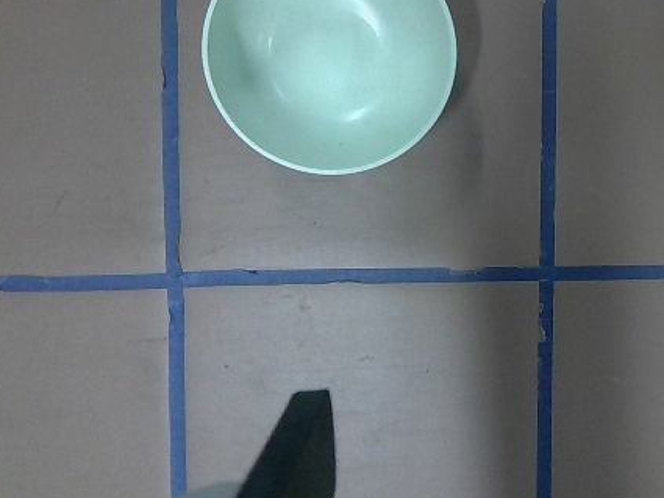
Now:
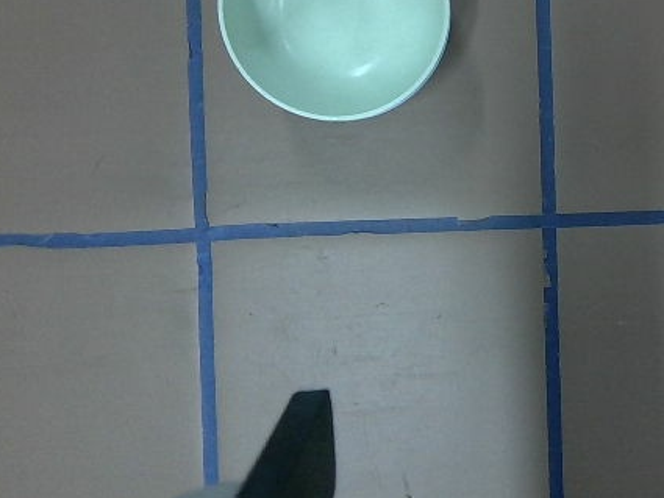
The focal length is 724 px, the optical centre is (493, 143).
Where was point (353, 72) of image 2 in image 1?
[347, 116]
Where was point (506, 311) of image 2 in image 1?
[499, 366]
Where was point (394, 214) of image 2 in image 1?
[383, 263]
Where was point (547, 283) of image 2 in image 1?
[542, 338]
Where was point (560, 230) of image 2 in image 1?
[557, 283]
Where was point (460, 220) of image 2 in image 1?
[453, 271]
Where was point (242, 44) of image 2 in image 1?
[226, 85]
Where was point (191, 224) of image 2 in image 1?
[162, 268]
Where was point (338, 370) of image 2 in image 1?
hidden
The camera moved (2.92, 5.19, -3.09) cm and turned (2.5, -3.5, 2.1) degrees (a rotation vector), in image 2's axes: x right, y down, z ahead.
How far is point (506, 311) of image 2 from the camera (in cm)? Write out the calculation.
In image 1: (499, 366)
Lens distortion: small
With the camera's turn undone = (499, 366) rotated by (-2.5, 3.5, -2.1) degrees = (553, 401)
Parallax in y = 401 - 311 = 90 px
Pixels from centre = 401 - 143 = 258 px
Depth = (focal length * move down - pixels from centre * move ahead) / parallax = (724 * 5.19 - 258 * (-3.09)) / 90 = (3757.56 - (-797.22)) / 90 = 4554.78 / 90 = 50.6 cm
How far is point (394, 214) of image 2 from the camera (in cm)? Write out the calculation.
In image 1: (383, 263)
Lens distortion: small
With the camera's turn undone = (383, 263) rotated by (-2.5, 3.5, -2.1) degrees = (432, 298)
Parallax in y = 298 - 214 = 84 px
Pixels from centre = 298 - 143 = 155 px
Depth = (focal length * move down - pixels from centre * move ahead) / parallax = (724 * 5.19 - 155 * (-3.09)) / 84 = (3757.56 - (-478.95)) / 84 = 4236.51 / 84 = 50.4 cm
